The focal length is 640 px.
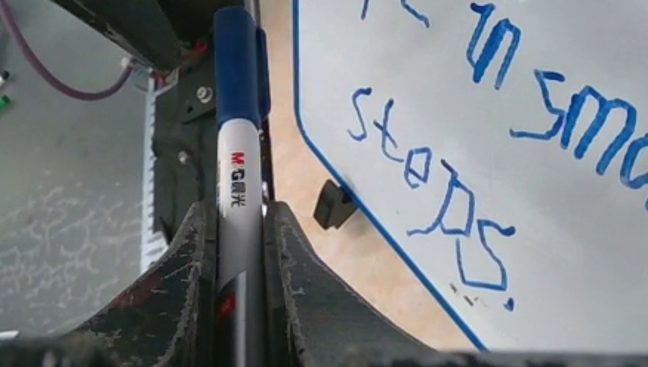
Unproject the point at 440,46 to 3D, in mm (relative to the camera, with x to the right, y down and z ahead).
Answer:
(45, -54, 255)

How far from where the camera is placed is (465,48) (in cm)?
24.2

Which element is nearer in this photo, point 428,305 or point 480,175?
point 480,175

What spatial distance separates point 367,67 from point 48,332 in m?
0.398

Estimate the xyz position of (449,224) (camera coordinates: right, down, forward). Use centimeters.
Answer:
(5.6, 1.8, 29.8)

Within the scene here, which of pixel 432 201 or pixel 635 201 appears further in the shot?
pixel 432 201

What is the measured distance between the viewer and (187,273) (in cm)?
9.7

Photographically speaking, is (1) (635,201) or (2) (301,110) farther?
(2) (301,110)

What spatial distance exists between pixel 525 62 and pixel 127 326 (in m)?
0.177

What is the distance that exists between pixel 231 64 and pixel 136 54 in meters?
0.034

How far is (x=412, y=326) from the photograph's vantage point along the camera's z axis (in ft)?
1.205

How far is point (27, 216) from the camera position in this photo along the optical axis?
62.7cm

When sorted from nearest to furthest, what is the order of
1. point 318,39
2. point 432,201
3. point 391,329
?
point 391,329, point 432,201, point 318,39

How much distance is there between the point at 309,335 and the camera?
77 mm

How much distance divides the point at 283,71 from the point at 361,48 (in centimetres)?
18.4

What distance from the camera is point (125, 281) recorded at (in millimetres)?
507

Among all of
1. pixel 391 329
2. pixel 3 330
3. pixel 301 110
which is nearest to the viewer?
pixel 391 329

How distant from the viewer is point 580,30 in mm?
193

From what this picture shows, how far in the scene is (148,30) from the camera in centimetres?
17.7

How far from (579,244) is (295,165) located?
248 mm

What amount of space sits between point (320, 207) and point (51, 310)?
12.11 inches

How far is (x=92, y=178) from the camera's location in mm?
581

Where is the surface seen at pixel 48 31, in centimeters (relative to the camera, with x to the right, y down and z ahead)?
(-33.7, -18.4, 74.0)
